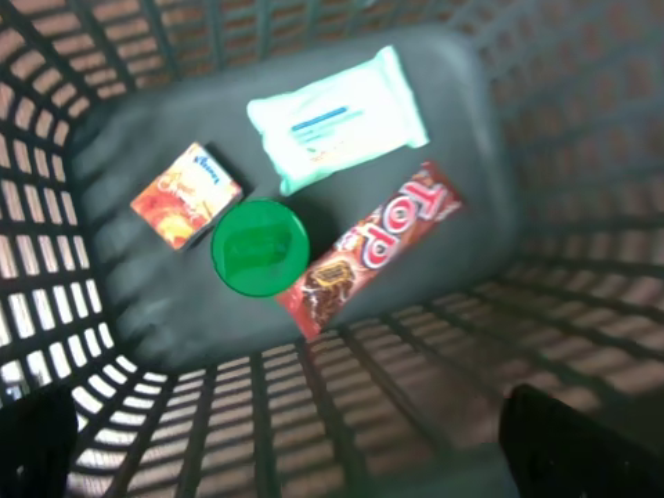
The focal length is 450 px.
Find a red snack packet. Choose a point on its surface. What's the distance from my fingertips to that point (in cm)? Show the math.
Where the fingertips would meet: pixel (280, 408), depth ≈ 9.5 cm
Red snack packet: pixel (425, 201), depth ≈ 37.4 cm
Ahead = object depth − fingertip depth = 37.4 − 9.5 = 27.9 cm
Right of the fingertips ≈ 11.8 cm
Down from the fingertips ≈ -7.4 cm
Distance = √(ahead² + right² + down²) = √(27.9² + 11.8² + (-7.4)²) = 31.2 cm
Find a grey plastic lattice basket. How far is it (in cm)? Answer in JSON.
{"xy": [20, 98], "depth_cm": 29.2}
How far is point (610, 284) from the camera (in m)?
0.28
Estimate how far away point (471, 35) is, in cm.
37.9
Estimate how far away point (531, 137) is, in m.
0.35
